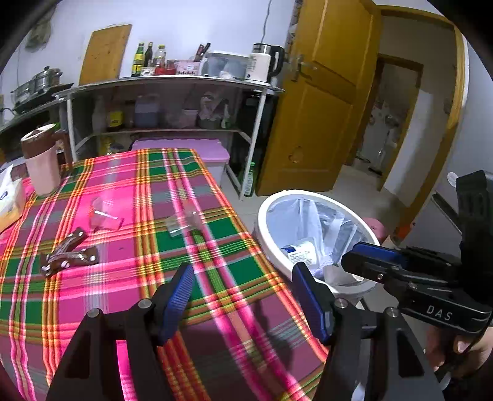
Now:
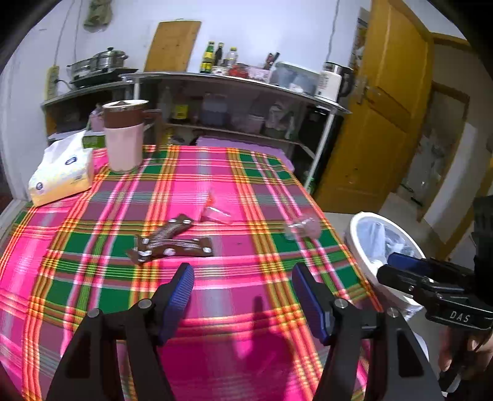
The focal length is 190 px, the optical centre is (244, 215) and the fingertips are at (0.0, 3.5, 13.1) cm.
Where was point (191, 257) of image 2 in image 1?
[82, 266]
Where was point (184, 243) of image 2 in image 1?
[73, 254]
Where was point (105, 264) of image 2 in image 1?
[28, 282]
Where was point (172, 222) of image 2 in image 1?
[70, 236]
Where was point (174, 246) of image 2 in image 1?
[67, 259]
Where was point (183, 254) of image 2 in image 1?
[75, 264]
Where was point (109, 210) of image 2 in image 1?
[32, 234]
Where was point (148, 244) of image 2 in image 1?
[48, 259]
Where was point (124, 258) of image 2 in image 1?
[39, 275]
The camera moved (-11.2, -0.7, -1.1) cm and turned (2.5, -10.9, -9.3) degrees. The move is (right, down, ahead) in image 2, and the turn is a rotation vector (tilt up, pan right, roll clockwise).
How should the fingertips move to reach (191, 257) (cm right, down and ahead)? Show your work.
Same point in image 1: (82, 266)
Lens distortion: too large to triangulate
Depth by eye ≈ 20.6 cm
Right of the camera ≈ -6.0 cm
Down from the camera ≈ 4.7 cm
From the fingertips = (right, down, depth) - fingertips = (-6.0, 4.7, 20.6) - (0.0, 3.5, 13.1) = (-6.0, 1.2, 7.5) cm
Between the fingers? no
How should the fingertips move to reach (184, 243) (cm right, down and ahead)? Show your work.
Same point in image 1: (73, 254)
Lens distortion: too large to triangulate
Depth by eye ≈ 19.9 cm
Right of the camera ≈ -6.5 cm
Down from the camera ≈ 3.0 cm
From the fingertips = (right, down, depth) - fingertips = (-6.5, 3.0, 19.9) - (0.0, 3.5, 13.1) = (-6.5, -0.5, 6.8) cm
Between the fingers? no
